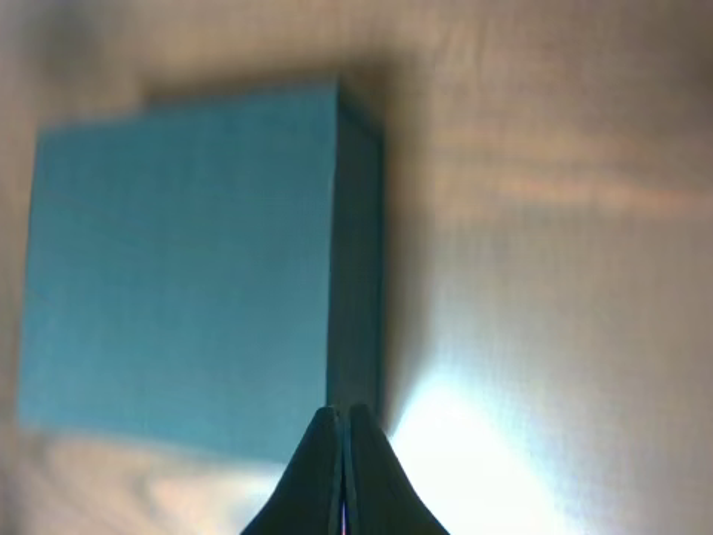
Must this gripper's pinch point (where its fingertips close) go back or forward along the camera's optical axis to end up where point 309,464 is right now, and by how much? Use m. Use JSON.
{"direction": "back", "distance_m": 0.023}

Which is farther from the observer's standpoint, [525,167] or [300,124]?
[525,167]

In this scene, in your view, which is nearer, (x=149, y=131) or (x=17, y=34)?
(x=149, y=131)

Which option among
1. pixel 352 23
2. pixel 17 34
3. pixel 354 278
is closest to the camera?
pixel 354 278

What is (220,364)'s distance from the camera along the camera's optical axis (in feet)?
0.79

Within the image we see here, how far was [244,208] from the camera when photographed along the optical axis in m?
0.24

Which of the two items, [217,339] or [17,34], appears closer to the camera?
[217,339]

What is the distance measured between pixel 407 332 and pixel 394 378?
0.098ft

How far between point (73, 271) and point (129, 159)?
76mm

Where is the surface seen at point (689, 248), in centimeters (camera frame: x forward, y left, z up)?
(25.0, -16.9, 0.9)

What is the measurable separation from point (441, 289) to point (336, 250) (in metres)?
0.09

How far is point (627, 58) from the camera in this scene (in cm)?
26.0

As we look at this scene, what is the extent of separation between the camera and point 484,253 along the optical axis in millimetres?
283

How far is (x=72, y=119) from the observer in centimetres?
39.2

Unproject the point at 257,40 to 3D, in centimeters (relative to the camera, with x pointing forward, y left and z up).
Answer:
(33.4, 7.0, 15.9)

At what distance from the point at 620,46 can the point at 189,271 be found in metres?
0.26

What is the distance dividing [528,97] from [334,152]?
126 mm

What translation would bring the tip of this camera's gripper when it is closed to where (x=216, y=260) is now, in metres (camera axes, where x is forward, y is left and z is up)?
(0.148, 0.067, 0.038)

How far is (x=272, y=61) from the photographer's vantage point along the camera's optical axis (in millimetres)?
330

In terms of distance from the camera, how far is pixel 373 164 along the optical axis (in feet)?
0.92

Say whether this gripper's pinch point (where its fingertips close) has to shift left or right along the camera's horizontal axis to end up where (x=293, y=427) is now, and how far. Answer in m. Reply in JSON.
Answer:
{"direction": "left", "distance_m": 0.026}

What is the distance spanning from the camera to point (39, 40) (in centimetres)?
40.7

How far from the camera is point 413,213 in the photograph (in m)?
0.30

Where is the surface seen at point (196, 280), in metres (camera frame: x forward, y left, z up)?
(0.246, 0.083, -0.007)

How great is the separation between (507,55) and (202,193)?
0.621ft

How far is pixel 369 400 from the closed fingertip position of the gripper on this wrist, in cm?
19.4

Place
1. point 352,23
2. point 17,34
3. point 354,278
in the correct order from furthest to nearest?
point 17,34 > point 352,23 > point 354,278
